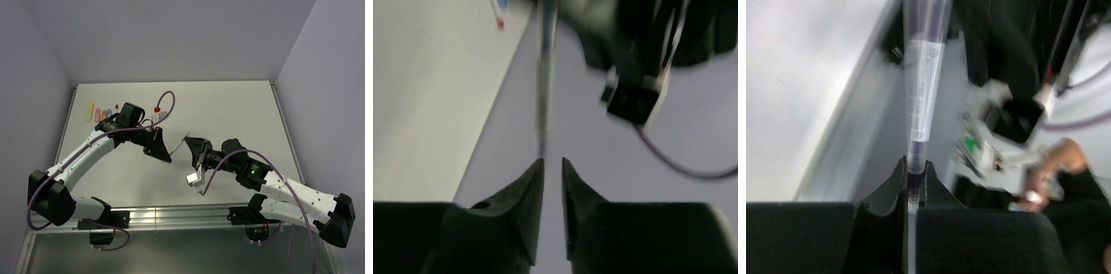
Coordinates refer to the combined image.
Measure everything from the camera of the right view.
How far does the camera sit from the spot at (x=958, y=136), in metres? around 0.843 m
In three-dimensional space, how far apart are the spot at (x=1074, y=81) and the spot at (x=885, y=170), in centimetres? around 104.0 cm
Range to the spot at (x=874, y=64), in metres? around 0.414 m
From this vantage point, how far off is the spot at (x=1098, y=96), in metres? around 1.102 m
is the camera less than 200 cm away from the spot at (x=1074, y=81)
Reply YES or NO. YES
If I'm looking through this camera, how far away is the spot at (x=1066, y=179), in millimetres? around 905 mm
